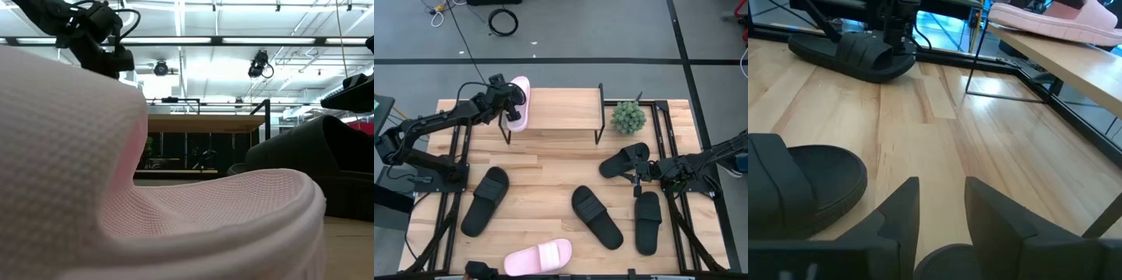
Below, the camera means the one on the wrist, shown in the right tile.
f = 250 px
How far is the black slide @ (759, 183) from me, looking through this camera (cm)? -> Approximately 17.4 centimetres.
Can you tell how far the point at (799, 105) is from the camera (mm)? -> It's about 382 millimetres away.
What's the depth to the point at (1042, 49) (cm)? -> The depth is 34.8 centimetres.
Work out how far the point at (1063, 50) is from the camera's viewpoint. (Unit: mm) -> About 380 millimetres from the camera.
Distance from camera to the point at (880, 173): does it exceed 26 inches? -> No
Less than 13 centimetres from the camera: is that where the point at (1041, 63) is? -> No
